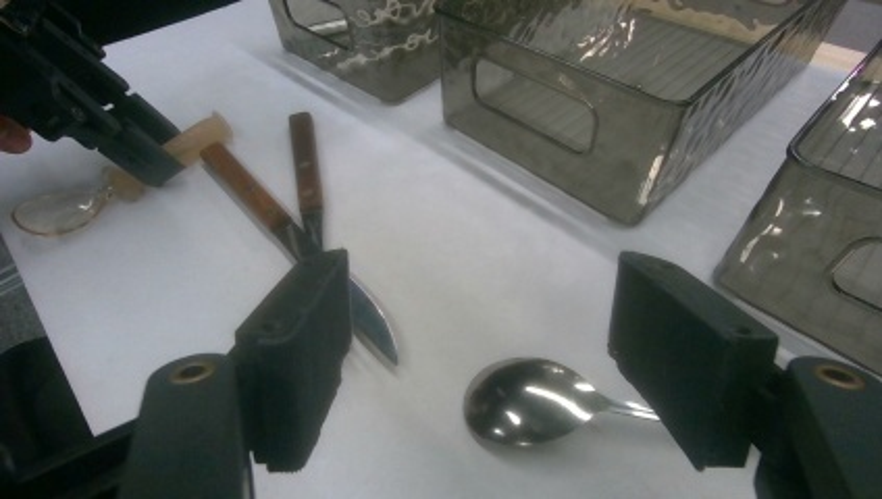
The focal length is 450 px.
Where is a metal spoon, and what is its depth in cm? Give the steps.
Location: (527, 400)
Opposite edges: (549, 361), (564, 434)
Span in pixels = sqrt((564 - 549)^2 + (434 - 361)^2) = 75 px
Actual span: about 2.9 cm
Distance = focal length * actual span / span in pixels = 450 * 2.9 / 75 = 17.4 cm
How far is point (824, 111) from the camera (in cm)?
18.0
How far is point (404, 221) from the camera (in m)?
0.256
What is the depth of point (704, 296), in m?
0.079
